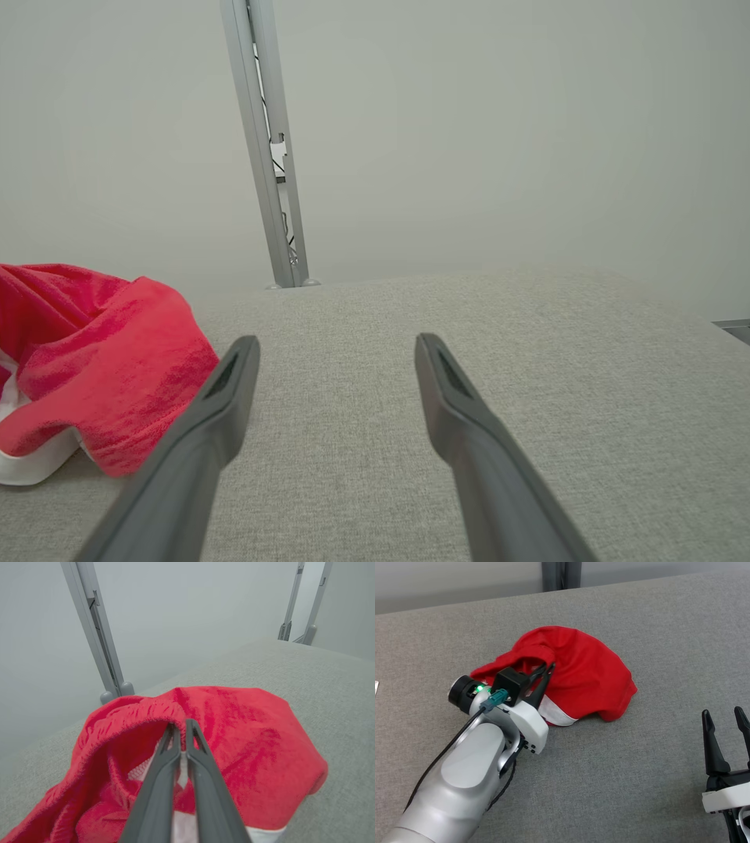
The straight-line distance between the metal frame post at x=270, y=155 and the garment at x=90, y=368 is 53.3cm.
In the comparison between the garment at x=90, y=368 and the metal frame post at x=270, y=155, the closer to the camera is the garment.
From the camera, the surface at x=402, y=229 is more distant than the surface at x=592, y=509 by 54.4cm.
The image puts the surface at x=249, y=368 at a depth of 9.1cm.
The real-world distance between the surface at x=164, y=211 and the surface at x=522, y=121 is approximately 61.7cm.
From where the picture was taken, the surface at x=649, y=59 is about 64.6cm away.
The distance between the lens and the surface at x=522, y=121 is 66.8cm.
